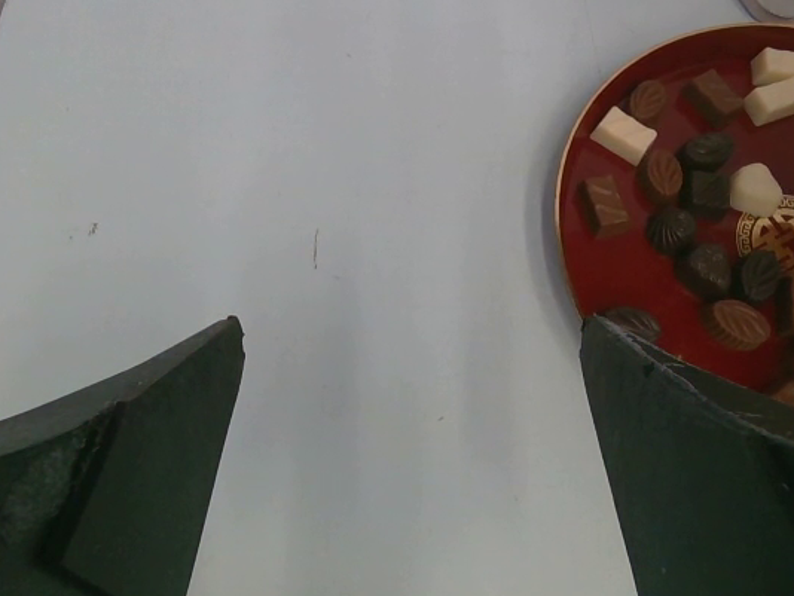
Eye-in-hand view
Prompt: For a grab at the centre of this view, which way would the grab be too far relative to the round red plate at (x=614, y=272), left or right?
[a] right [b] left
Response: b

Prompt: To centre the round red plate at (x=614, y=272) in view, should the wrist camera pan left or right?
[a] left [b] right
Response: b

Prompt: If this photo were printed on thin paper and viewed from the back against a light, which side would the white block at (x=628, y=138) be on, left or right?
[a] right [b] left
Response: b

